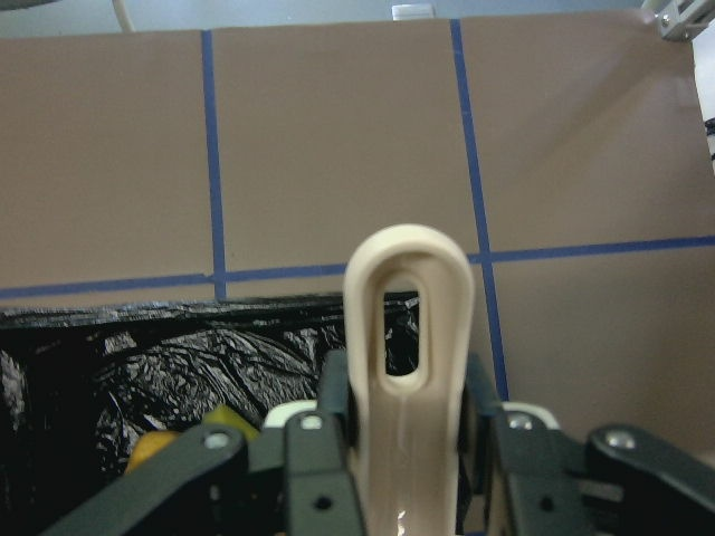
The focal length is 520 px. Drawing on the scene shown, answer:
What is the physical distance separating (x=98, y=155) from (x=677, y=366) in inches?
21.54

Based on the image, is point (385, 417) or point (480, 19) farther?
point (480, 19)

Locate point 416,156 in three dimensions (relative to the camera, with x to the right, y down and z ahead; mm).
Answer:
(50, -101, 474)

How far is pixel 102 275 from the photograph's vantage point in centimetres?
43.8

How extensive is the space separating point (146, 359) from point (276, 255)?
0.135 metres

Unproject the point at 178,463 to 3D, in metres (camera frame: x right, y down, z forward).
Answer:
(-0.034, 0.036, 0.094)

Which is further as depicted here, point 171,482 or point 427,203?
point 427,203

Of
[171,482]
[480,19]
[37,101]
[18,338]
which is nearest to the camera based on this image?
[171,482]

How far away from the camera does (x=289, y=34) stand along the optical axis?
485 mm

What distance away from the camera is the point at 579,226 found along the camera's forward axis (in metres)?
0.475

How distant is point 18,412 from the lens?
37.4 cm

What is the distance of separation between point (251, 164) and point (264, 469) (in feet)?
1.284

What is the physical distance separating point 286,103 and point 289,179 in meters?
0.073

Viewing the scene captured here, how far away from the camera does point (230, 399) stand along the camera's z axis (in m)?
0.418

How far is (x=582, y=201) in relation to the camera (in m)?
0.479

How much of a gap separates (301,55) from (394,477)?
1.392ft

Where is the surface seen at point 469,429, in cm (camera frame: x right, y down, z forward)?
(2.7, 4.0, 12.8)

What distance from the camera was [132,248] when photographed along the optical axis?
44.4cm

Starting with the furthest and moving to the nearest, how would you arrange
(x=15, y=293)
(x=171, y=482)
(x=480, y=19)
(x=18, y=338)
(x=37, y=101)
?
(x=480, y=19), (x=37, y=101), (x=15, y=293), (x=18, y=338), (x=171, y=482)

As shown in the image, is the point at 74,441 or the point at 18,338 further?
the point at 74,441

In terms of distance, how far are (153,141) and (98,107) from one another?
5.9 centimetres

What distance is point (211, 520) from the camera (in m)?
0.098

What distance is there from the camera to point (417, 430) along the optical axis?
0.148 metres
